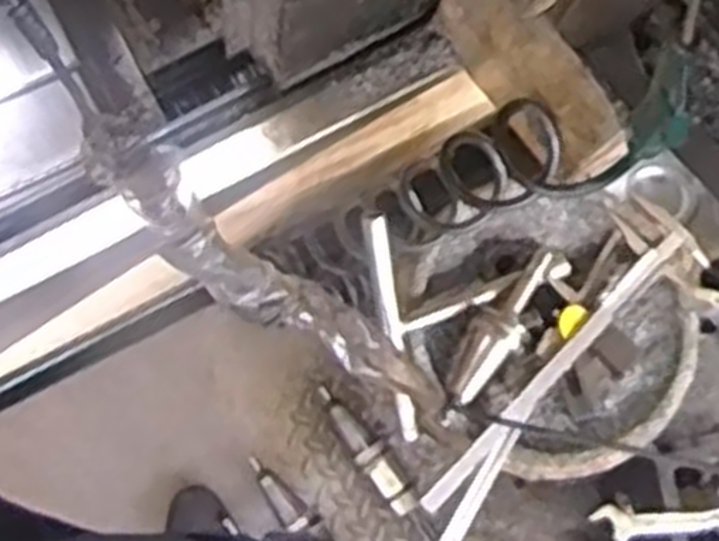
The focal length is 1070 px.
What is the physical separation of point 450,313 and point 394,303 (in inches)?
2.84

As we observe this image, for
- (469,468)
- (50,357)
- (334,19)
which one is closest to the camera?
(334,19)

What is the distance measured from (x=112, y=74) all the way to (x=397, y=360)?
59.8cm

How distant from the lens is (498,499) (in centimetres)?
141.3

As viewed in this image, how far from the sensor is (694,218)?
1318mm

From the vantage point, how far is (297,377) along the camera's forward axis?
55.48 inches

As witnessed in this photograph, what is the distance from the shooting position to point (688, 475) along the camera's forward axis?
1.24 metres

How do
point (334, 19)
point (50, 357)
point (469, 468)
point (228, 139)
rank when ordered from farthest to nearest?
point (50, 357) > point (469, 468) > point (228, 139) > point (334, 19)

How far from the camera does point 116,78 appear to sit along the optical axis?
136.4cm

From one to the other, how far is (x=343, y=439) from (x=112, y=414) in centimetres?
30.2

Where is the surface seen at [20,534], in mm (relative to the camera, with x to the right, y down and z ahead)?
(-162, 126, 506)

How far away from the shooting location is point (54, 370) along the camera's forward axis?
1360 millimetres

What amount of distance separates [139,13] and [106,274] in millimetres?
599

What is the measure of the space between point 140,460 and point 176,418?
0.07 meters

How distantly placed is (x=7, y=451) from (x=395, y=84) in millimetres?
730

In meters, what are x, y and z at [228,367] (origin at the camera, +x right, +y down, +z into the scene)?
(-0.173, 0.128, 1.410)

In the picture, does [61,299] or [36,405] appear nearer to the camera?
[61,299]

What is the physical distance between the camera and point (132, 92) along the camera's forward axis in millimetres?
1370

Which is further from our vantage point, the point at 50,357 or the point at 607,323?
the point at 50,357

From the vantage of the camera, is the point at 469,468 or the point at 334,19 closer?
the point at 334,19

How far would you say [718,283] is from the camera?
128.4cm

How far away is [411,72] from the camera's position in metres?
0.97

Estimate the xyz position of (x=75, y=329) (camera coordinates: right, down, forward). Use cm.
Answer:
(-34.9, 7.3, 129.4)
